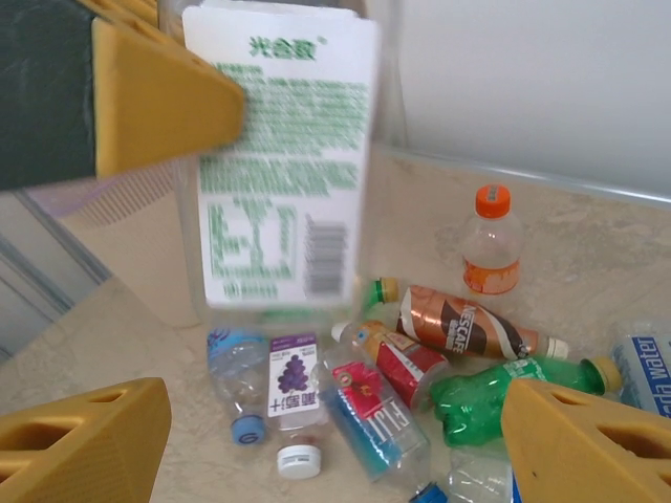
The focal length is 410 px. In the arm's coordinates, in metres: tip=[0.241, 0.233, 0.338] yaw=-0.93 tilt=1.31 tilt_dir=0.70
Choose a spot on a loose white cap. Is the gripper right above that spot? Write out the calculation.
Loose white cap: pixel (300, 459)
Where the gripper would land: below the image
Error right in the image ~ -0.100 m
Error up in the image ~ 0.100 m
Image right, in the arm's axes = (cos(yaw), sin(yaw)) = (cos(-0.93), sin(-0.93)) = (0.598, -0.802)
Image up, in the arm's axes = (-sin(yaw), cos(yaw)) = (0.802, 0.598)
Move = error right * image right + error up * image up = -0.100 * (0.598, -0.802) + 0.100 * (0.802, 0.598) = (0.020, 0.140) m
New position = tip + move = (0.241, 0.233) + (0.020, 0.140) = (0.261, 0.373) m
Length of the move = sqrt(0.020**2 + 0.140**2) = 0.141 m
Lined up (within 0.02 m)? 0.141 >= 0.02, so no
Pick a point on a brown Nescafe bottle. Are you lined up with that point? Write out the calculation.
Brown Nescafe bottle: pixel (466, 322)
Where the gripper would land: below the image
Error right in the image ~ 0.070 m
Error up in the image ~ 0.209 m
Image right, in the arm's axes = (cos(yaw), sin(yaw)) = (cos(-0.93), sin(-0.93)) = (0.598, -0.802)
Image up, in the arm's axes = (-sin(yaw), cos(yaw)) = (0.802, 0.598)
Move = error right * image right + error up * image up = 0.070 * (0.598, -0.802) + 0.209 * (0.802, 0.598) = (0.209, 0.069) m
New position = tip + move = (0.241, 0.233) + (0.209, 0.069) = (0.450, 0.302) m
Length of the move = sqrt(0.209**2 + 0.069**2) = 0.220 m
Lined up (within 0.02 m)? 0.220 >= 0.02, so no
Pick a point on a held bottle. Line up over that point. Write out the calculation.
Held bottle: pixel (284, 158)
Where the gripper would land: below the image
Error right in the image ~ -0.011 m
Error up in the image ~ 0.069 m
Image right, in the arm's axes = (cos(yaw), sin(yaw)) = (cos(-0.93), sin(-0.93)) = (0.598, -0.802)
Image up, in the arm's axes = (-sin(yaw), cos(yaw)) = (0.802, 0.598)
Move = error right * image right + error up * image up = -0.011 * (0.598, -0.802) + 0.069 * (0.802, 0.598) = (0.049, 0.050) m
New position = tip + move = (0.241, 0.233) + (0.049, 0.050) = (0.290, 0.283) m
Length of the move = sqrt(0.049**2 + 0.050**2) = 0.070 m
Lined up before moving (within 0.02 m)? 0.070 >= 0.02, so no
